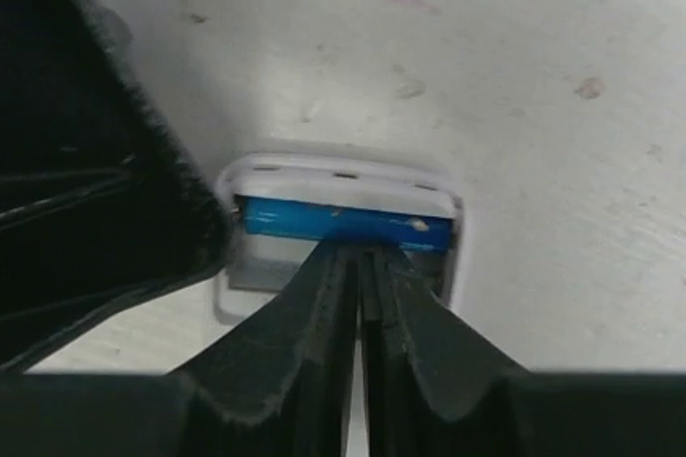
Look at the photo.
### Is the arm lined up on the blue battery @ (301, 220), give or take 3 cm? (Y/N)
Y

